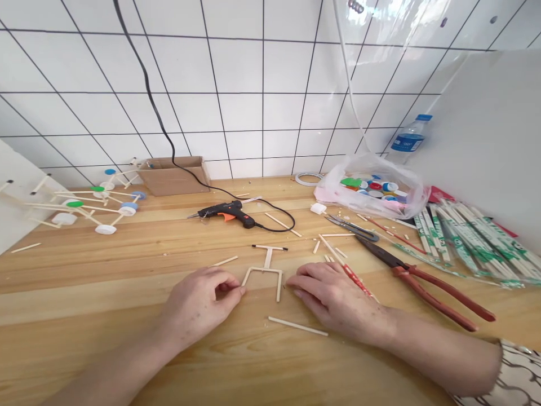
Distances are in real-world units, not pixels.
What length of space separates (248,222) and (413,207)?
367 mm

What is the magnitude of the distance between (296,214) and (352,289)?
0.749 feet

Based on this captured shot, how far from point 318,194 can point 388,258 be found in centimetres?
23.0

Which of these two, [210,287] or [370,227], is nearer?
[210,287]

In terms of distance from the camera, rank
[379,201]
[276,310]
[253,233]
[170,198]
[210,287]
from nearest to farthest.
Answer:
[210,287]
[276,310]
[253,233]
[379,201]
[170,198]

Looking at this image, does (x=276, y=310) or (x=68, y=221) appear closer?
(x=276, y=310)

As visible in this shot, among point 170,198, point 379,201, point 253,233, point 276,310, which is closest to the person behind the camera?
point 276,310

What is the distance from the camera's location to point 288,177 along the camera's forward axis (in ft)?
1.881

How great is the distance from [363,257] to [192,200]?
0.432 metres

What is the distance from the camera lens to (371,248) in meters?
0.329

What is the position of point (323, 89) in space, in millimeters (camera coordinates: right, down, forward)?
(120, -339, 401)

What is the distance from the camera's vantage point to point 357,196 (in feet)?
1.370

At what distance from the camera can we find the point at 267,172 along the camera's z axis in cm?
56.9

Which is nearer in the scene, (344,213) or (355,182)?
(344,213)

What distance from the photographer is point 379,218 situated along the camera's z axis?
414 millimetres

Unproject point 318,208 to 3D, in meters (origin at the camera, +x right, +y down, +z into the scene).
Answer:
(0.112, 0.018, 0.412)

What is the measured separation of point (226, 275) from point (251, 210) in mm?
212

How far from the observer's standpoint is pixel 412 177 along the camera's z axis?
397 millimetres

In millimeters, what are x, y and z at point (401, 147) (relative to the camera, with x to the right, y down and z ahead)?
(368, -207, 507)

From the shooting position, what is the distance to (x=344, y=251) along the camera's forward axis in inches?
12.97

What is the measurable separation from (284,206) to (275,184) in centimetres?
12.9

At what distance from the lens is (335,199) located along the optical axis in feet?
1.424

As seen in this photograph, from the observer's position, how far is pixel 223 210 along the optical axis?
397 mm
